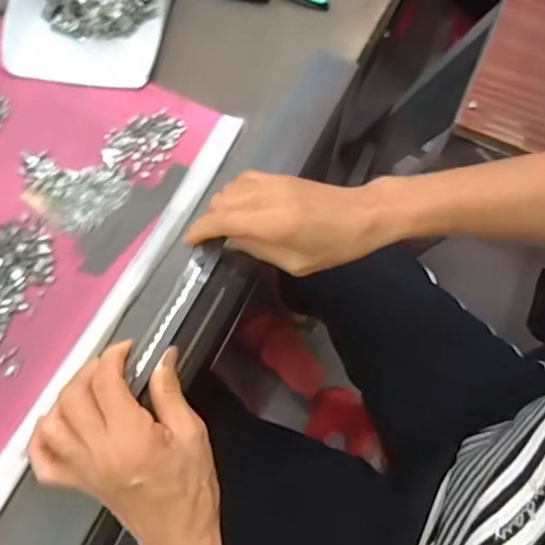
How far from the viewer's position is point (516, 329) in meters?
1.020

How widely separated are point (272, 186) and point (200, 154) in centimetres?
11.3

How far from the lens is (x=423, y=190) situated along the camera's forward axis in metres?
0.375

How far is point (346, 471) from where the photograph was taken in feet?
1.941

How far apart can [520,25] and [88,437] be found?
0.611 m

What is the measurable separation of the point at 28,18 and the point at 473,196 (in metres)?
0.451

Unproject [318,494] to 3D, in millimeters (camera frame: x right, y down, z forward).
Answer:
(46, 220, 568)

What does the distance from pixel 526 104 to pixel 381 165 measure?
2.093 feet

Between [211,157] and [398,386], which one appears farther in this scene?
[398,386]

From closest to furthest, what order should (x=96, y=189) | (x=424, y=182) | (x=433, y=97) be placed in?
(x=424, y=182) < (x=96, y=189) < (x=433, y=97)

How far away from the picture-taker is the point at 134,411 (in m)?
0.331

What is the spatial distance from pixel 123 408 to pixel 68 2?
1.343ft

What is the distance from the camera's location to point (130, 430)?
324 millimetres

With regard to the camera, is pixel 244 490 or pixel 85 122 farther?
pixel 244 490

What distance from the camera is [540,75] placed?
0.555m

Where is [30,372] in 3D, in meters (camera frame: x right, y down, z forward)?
(-0.178, 0.071, 0.391)

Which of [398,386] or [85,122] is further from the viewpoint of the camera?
[398,386]

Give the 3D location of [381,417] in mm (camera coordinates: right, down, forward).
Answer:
(120, 156, 611)

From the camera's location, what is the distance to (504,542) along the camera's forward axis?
29.2 centimetres

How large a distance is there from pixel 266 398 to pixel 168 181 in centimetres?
71.1

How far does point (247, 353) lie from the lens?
107.6 cm

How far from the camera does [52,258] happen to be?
1.371 ft

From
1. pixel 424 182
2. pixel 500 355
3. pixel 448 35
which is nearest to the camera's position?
pixel 424 182
